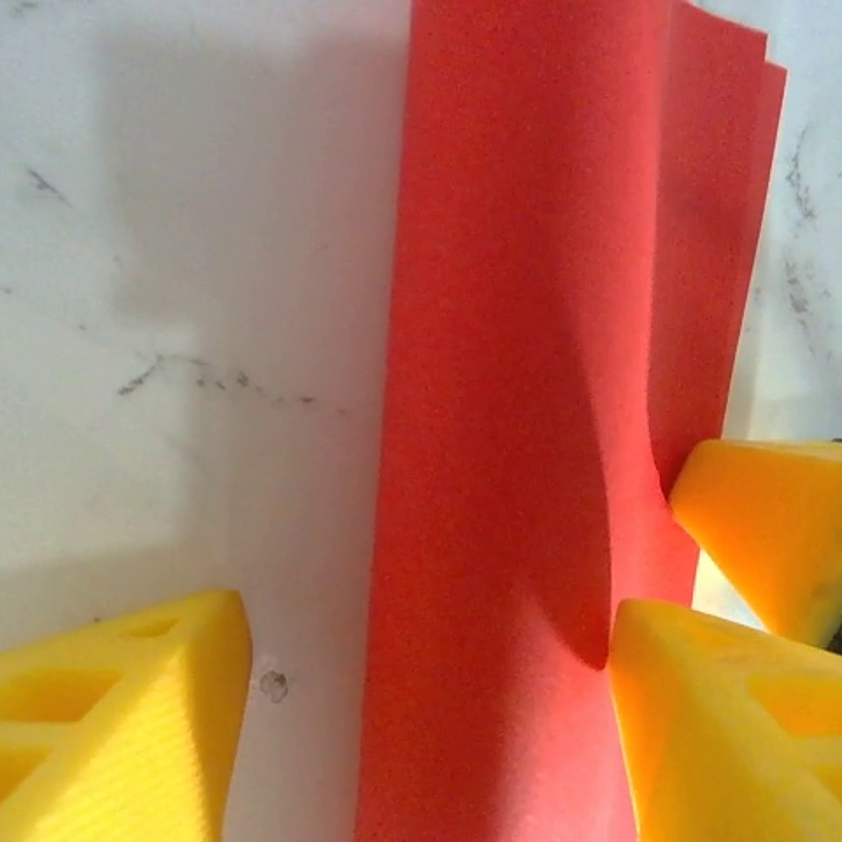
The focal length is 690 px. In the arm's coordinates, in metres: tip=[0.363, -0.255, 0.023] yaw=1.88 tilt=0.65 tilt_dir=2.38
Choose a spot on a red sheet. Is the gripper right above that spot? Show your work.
Red sheet: pixel (588, 139)
Where the gripper would land: (431, 632)
Error right in the picture ≈ 0.020 m
Error up in the picture ≈ 0.066 m
Picture right, in the arm's axes = (cos(yaw), sin(yaw)) = (cos(1.88), sin(1.88)) = (-0.304, 0.953)
Picture up, in the arm's axes = (-sin(yaw), cos(yaw)) = (-0.953, -0.304)
Move = error right × picture right + error up × picture up = 0.020 × (-0.304, 0.953) + 0.066 × (-0.953, -0.304) = (-0.069, -0.001) m
New position = tip + move = (0.363, -0.255) + (-0.069, -0.001) = (0.294, -0.256) m
Length of the move = √((-0.069)² + (-0.001)²) = 0.069 m
Lined up (within 0.02 m)? 0.069 ≥ 0.02, so no
